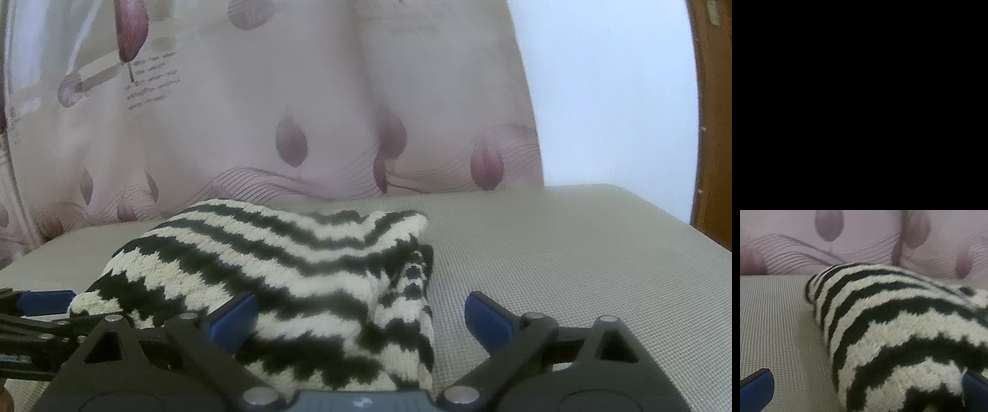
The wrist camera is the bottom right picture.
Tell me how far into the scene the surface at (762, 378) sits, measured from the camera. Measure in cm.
12.0cm
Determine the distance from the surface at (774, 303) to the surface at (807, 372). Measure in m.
0.152m
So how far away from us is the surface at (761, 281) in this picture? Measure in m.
0.435m
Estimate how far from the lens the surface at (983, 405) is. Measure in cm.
10.4cm
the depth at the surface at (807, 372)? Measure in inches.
9.1in
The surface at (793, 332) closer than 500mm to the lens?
Yes
